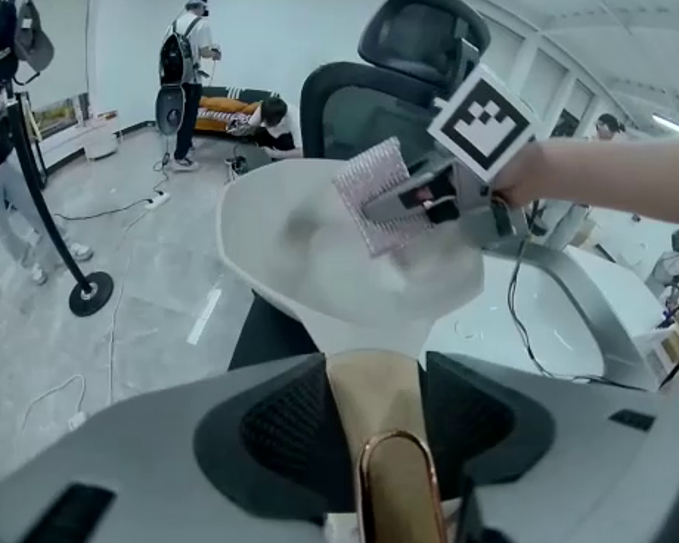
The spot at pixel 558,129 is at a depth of 233.4 cm.
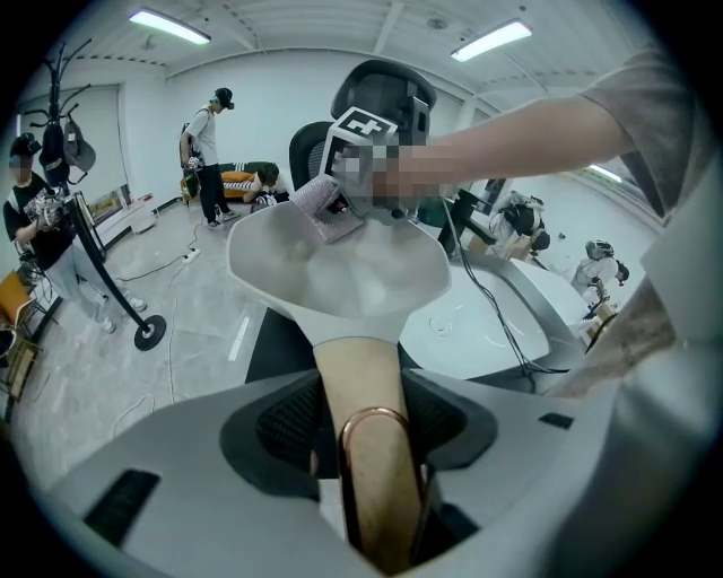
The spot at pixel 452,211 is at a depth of 39.5 cm.
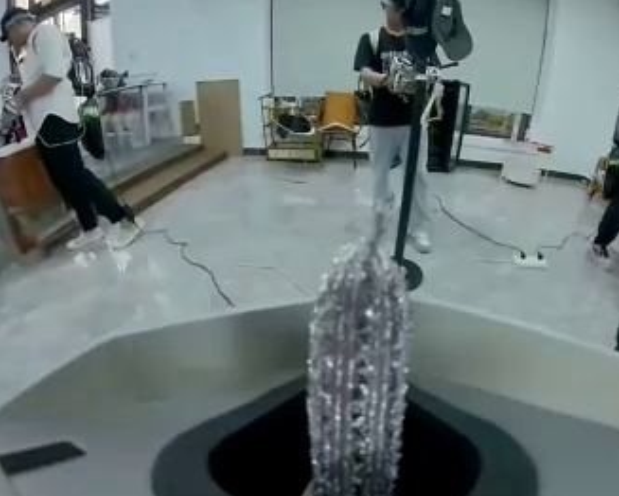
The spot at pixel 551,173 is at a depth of 291.9 cm.
